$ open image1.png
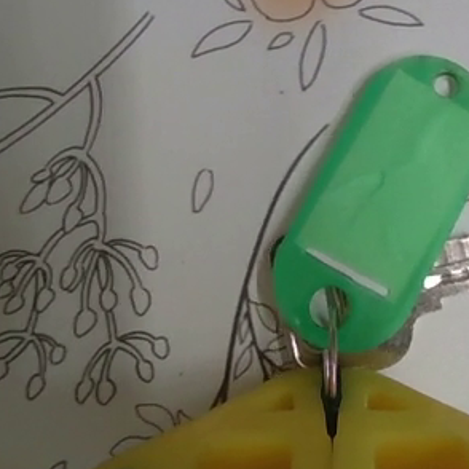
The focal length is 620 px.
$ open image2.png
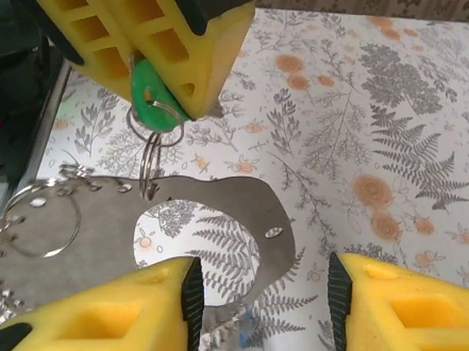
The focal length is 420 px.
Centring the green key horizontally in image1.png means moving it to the left.
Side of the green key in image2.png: left.
